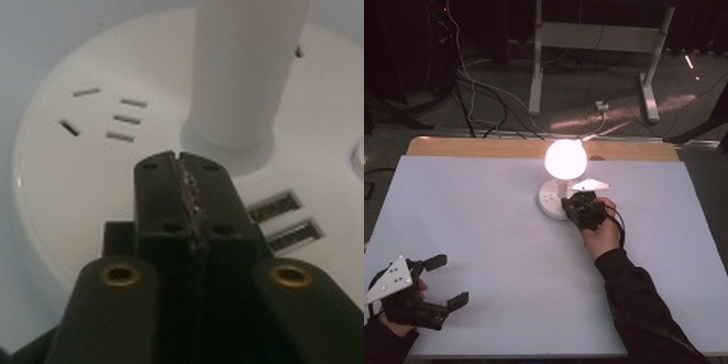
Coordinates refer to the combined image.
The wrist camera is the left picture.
the spot at pixel x=130, y=194 camera distance (centimetres) = 12.3
the white stem located at x=254, y=21 depth estimate (centimetres) = 9.3
range to the spot at pixel x=70, y=128 (centimetres) = 13.4
